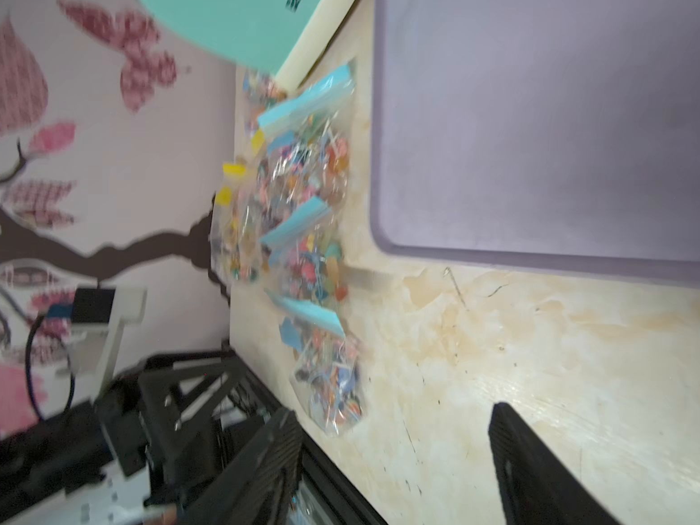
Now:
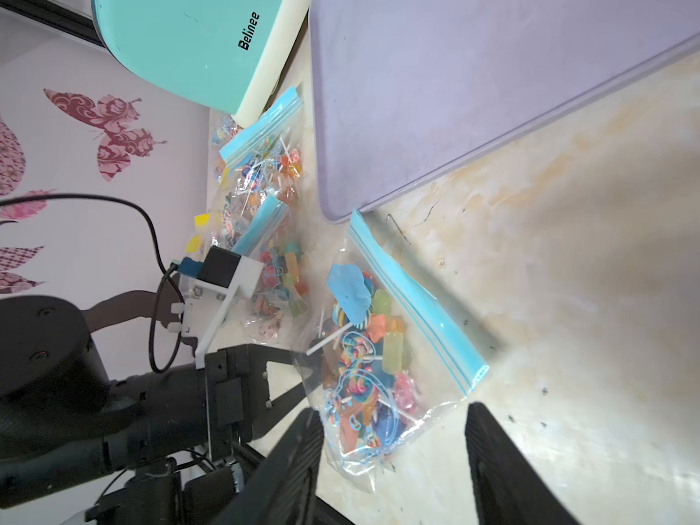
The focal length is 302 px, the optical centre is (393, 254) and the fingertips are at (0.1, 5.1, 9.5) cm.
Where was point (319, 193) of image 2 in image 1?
[370, 208]
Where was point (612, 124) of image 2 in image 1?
out of view
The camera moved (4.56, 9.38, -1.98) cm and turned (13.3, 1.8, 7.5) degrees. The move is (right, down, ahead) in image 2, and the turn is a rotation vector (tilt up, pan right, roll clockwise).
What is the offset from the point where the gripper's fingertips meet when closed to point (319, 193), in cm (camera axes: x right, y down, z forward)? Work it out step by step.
In image 1: (370, 208)
Lens distortion: small
With the camera's turn undone = (370, 208) rotated by (-13.3, -1.8, -7.5) degrees = (359, 282)
Shift in y = 282 - 193 = 89 px
Pixels from centre = 282 - 254 = 28 px
Depth = (focal length * move down - pixels from centre * move ahead) / shift = (302 * 9.38 - 28 * (-1.98)) / 89 = (2832.76 - (-55.44)) / 89 = 2888.2 / 89 = 32.5 cm
Right of the camera: about -8.0 cm
Down from the camera: about -6.1 cm
From the fingertips = (right, down, depth) - fingertips = (-8.0, -6.1, 32.5) - (0.1, 5.1, 9.5) = (-8.1, -11.2, 23.0) cm
Is that point where the fingertips would close? no
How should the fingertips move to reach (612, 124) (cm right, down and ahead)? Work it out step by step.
In image 1: out of view, so can't triangulate
Depth: about 14.9 cm
Right of the camera: about 10.8 cm
Down from the camera: about -5.9 cm
From the fingertips = (right, down, depth) - fingertips = (10.8, -5.9, 14.9) - (0.1, 5.1, 9.5) = (10.7, -11.0, 5.4) cm
Is that point where the fingertips would close? no
